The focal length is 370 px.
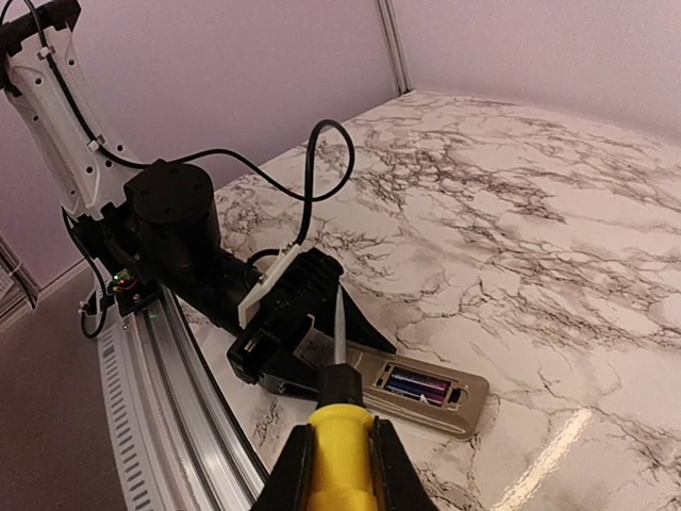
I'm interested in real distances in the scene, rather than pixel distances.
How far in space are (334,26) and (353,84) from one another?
159mm

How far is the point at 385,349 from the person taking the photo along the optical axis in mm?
277

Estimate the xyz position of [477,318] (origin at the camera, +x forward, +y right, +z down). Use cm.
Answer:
(29.9, 12.6, 5.7)

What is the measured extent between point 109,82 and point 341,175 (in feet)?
1.559

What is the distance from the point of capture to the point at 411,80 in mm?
896

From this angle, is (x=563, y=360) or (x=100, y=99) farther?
(x=100, y=99)

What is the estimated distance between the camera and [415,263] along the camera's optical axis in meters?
0.374

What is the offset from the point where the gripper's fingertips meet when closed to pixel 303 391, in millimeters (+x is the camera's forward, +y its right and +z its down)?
(176, -24, 55)

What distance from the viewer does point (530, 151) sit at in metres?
0.486

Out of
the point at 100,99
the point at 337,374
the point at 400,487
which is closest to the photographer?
the point at 400,487

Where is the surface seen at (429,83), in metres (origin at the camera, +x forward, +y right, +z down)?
(0.852, 0.249, -0.434)

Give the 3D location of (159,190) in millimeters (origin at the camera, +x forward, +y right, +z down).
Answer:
(230, -118, -43)

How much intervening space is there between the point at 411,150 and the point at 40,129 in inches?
20.53

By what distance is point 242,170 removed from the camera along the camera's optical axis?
75.9 cm

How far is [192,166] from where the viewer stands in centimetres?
24.6

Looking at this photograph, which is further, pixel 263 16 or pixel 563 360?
pixel 263 16

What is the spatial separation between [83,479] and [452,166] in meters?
0.602

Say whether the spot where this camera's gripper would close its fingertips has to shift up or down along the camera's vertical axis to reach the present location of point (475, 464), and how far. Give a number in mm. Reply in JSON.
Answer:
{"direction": "down", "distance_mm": 90}

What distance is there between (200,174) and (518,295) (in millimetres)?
284

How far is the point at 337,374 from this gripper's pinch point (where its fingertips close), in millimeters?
19

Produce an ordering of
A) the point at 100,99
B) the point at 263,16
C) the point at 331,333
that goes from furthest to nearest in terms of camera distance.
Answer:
1. the point at 263,16
2. the point at 100,99
3. the point at 331,333

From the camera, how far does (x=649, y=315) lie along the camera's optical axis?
0.764 ft

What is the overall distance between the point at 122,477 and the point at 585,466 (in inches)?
14.71

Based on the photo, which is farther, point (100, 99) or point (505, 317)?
point (100, 99)

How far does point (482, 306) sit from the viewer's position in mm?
307

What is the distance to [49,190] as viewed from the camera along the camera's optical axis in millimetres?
553

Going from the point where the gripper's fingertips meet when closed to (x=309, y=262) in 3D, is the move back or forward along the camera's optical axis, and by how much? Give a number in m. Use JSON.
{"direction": "forward", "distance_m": 0.111}
